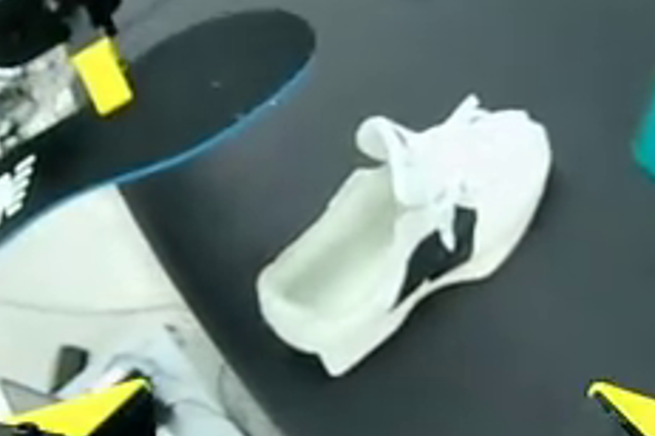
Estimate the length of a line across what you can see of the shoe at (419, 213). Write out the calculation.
Actual size ≈ 25.0 cm
Opposite edges: (321, 360), (489, 111)
Apparent size = √((489 - 321)² + (360 - 111)²) = 300 px
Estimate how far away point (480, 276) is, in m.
0.507
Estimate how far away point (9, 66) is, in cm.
37.9
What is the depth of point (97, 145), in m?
0.315
